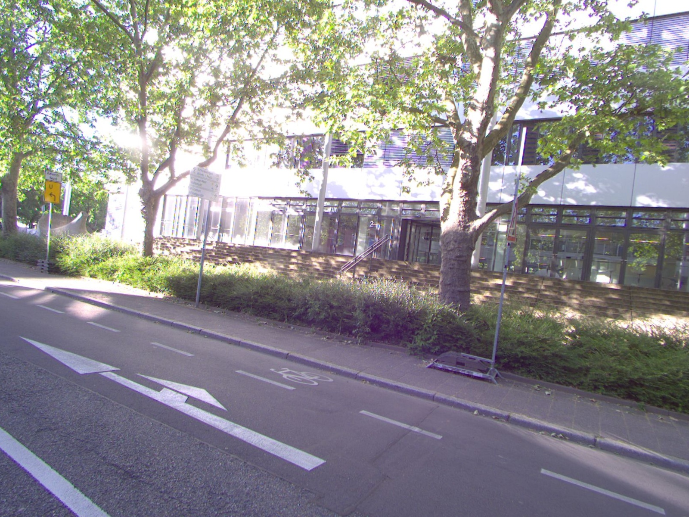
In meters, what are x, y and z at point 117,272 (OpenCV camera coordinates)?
(-7.33, 0.43, 13.40)

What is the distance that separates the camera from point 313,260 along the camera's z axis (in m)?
19.4

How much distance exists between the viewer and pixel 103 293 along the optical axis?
11.6 metres

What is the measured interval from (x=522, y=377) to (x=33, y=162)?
23074 mm

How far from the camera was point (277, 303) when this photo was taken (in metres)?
10.2

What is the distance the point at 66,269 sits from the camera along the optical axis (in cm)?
1426

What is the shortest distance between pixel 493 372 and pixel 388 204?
66.6 ft

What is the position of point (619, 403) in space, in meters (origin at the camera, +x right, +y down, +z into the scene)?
(4.23, 2.15, 6.71)

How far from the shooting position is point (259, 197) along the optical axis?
1093 inches

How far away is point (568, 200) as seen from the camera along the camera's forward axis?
62.1ft

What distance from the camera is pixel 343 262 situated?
18.7 meters

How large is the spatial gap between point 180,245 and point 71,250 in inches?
363

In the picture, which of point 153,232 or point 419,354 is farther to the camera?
point 153,232

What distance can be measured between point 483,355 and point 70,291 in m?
10.8

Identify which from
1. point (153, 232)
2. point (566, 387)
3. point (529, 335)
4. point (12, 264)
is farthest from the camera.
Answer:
point (12, 264)

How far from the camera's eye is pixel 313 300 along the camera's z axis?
31.7 feet

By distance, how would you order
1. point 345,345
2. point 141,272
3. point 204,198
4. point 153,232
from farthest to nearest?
point 153,232
point 141,272
point 204,198
point 345,345

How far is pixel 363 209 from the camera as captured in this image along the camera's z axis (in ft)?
79.2

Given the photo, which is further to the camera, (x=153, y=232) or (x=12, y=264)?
(x=12, y=264)

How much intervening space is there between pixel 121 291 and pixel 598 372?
12040mm

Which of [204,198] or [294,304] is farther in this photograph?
[204,198]

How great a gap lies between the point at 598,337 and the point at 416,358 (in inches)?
131

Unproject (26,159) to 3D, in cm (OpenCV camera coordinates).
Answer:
(-1540, -462, 1995)
